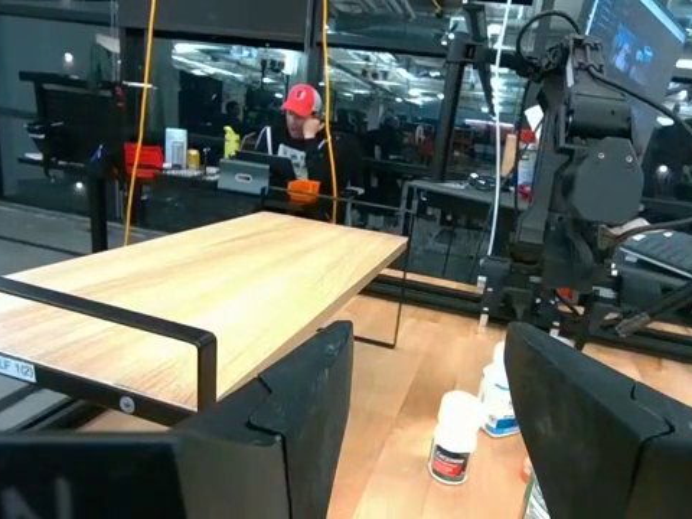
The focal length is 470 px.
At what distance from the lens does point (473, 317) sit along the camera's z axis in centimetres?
71.7

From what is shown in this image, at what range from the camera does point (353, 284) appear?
1.248 feet

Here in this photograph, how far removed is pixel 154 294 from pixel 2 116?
4.315 metres

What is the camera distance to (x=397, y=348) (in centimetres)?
59.2

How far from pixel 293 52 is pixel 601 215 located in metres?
3.099

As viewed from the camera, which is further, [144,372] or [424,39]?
[424,39]

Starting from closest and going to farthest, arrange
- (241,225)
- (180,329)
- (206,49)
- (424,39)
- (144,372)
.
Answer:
(180,329)
(144,372)
(241,225)
(424,39)
(206,49)

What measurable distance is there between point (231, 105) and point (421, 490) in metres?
3.293

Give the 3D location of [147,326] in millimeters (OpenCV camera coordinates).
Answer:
(-80, 27, 197)

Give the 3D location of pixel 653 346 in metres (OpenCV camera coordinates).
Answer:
(0.449, 0.128, 0.638)

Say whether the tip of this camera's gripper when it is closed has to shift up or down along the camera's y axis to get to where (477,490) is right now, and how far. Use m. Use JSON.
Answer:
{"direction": "down", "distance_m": 0.165}

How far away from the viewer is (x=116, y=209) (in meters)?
2.816

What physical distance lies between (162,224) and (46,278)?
8.025 feet

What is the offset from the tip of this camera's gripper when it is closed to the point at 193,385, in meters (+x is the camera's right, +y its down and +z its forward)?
(-0.088, 0.037, 0.108)

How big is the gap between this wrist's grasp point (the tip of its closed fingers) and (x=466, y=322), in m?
0.614

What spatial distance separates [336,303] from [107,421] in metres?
0.231

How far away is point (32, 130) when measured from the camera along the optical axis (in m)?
2.298

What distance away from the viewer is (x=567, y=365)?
0.249ft

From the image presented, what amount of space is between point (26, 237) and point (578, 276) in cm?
358.4

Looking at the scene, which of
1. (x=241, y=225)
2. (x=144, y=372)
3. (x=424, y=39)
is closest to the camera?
(x=144, y=372)

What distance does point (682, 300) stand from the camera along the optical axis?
0.609m

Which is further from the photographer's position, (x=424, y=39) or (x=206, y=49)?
(x=206, y=49)

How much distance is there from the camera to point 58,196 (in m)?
3.726

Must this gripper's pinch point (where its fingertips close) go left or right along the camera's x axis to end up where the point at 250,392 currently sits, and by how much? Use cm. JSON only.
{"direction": "left", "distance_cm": 3.5}

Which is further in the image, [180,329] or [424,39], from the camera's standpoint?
[424,39]

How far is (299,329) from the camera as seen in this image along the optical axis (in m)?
0.285

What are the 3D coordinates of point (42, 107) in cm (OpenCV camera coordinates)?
(-135.6, -68.3, 222.0)
